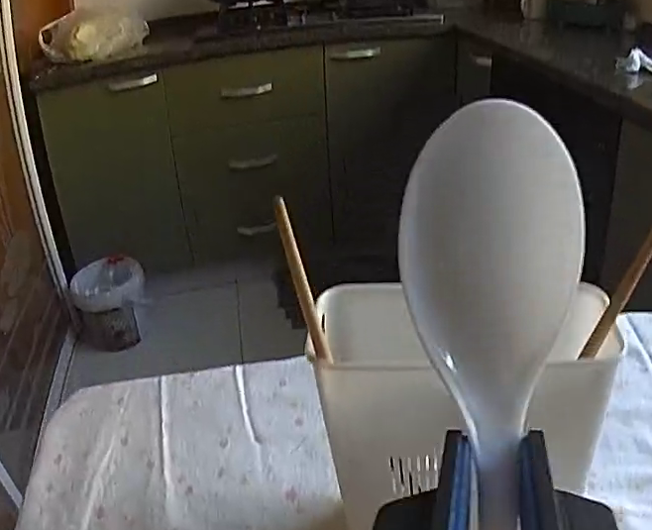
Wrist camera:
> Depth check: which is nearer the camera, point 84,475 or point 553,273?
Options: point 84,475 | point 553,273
point 553,273
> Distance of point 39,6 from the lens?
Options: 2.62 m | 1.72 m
1.72 m
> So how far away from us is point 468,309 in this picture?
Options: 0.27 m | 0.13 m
0.13 m
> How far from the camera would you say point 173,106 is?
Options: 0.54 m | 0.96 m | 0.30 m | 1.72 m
1.72 m
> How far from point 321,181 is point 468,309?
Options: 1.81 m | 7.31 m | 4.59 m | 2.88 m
1.81 m
